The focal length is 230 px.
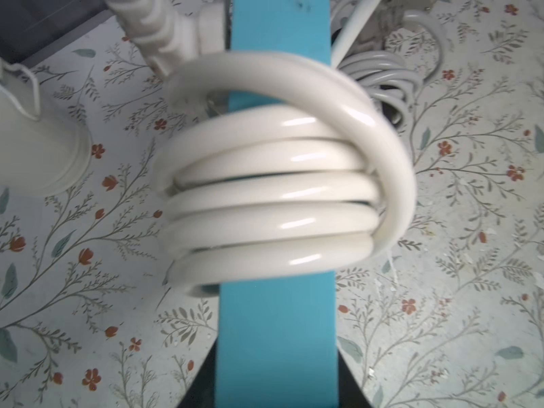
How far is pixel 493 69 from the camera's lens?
0.870 feet

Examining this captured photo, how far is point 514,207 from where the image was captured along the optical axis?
231 mm

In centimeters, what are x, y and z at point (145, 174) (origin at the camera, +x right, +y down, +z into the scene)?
(-13.5, -2.9, 24.3)

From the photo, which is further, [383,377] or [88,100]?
[88,100]

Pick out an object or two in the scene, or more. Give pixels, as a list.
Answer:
- thick white cord (274, 191)

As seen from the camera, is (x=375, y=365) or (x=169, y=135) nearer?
(x=375, y=365)

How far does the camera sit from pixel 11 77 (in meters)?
0.180

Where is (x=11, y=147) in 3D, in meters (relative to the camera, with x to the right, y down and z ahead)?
(-0.214, -0.044, 0.187)

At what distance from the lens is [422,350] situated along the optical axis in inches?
8.11

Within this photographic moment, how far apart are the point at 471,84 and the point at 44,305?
497 mm

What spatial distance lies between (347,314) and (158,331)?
0.575 feet

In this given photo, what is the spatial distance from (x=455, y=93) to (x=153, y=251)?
1.195ft

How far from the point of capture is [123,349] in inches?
8.20

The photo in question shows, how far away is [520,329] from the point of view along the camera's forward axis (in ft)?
0.683

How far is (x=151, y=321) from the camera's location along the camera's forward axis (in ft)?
0.699

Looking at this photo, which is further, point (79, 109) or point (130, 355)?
point (79, 109)

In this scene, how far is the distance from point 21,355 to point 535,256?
1.609 feet

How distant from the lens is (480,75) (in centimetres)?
26.4
